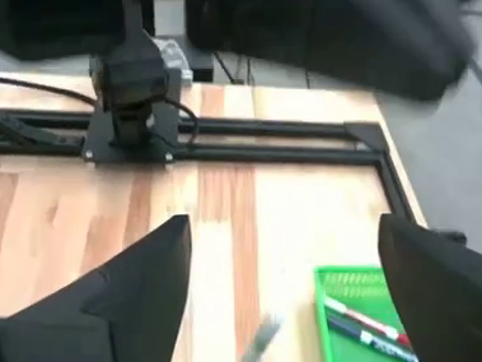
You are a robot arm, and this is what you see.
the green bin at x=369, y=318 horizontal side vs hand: right
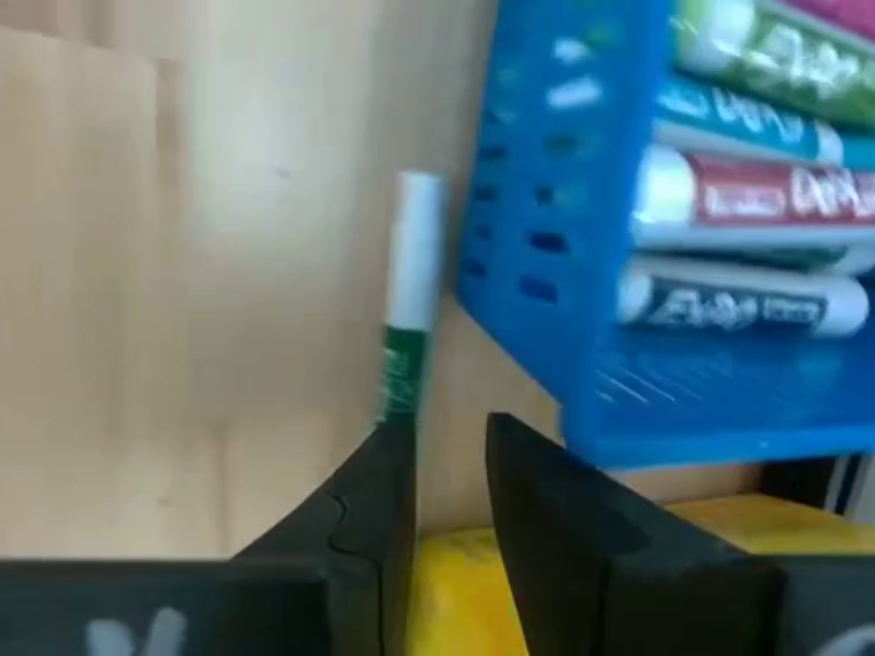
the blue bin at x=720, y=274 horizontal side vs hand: right
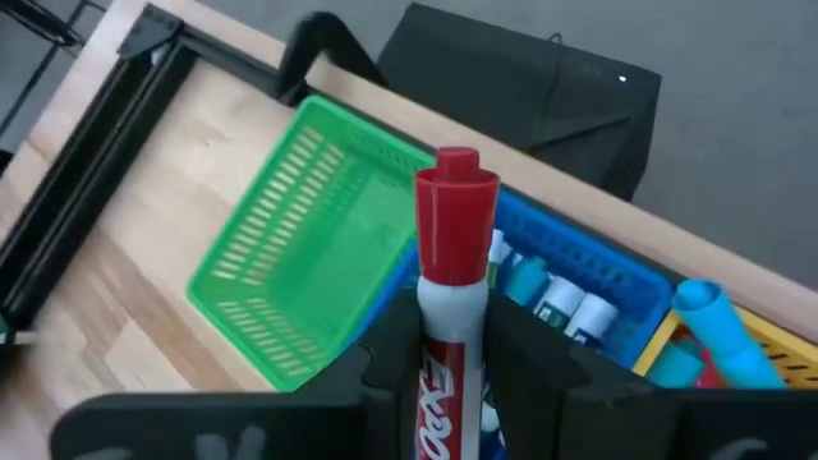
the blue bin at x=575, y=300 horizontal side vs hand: right
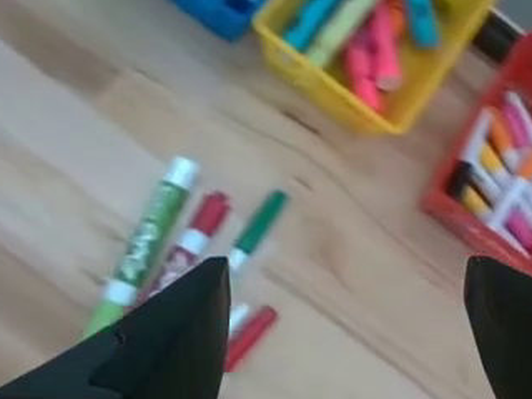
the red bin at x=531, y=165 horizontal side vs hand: right
